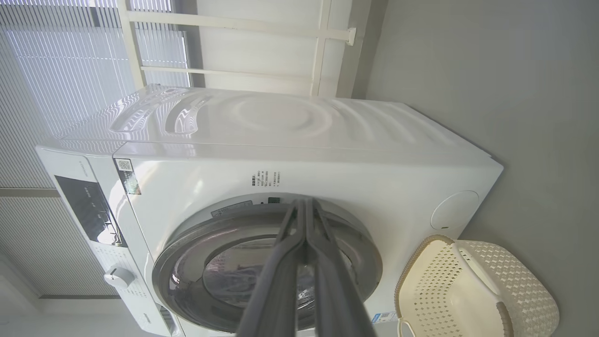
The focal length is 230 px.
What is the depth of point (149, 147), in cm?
37.9
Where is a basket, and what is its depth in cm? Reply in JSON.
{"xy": [471, 294], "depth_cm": 52.9}
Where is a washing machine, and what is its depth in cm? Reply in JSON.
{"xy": [181, 171], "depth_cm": 36.7}
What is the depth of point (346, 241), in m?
0.43
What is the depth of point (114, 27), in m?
1.06
